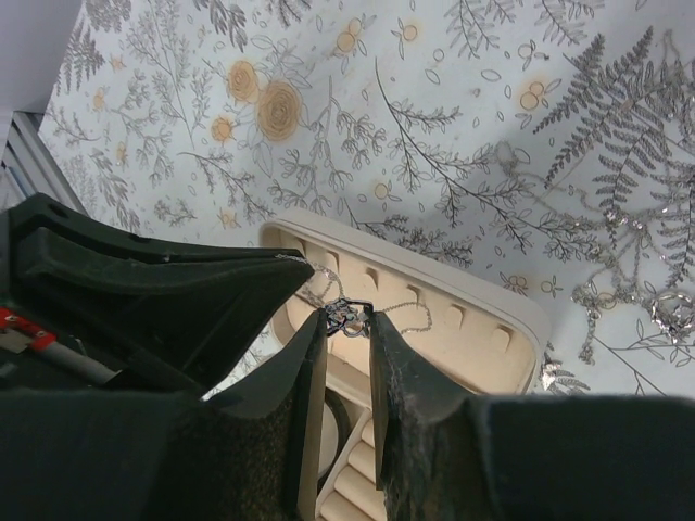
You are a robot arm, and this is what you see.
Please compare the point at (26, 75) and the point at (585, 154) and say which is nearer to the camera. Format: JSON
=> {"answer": "point at (585, 154)"}
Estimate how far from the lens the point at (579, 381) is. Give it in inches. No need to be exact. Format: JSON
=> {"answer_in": 9}
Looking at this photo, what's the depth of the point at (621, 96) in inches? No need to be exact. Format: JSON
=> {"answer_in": 8}
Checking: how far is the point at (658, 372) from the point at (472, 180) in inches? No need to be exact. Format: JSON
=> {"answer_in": 5}
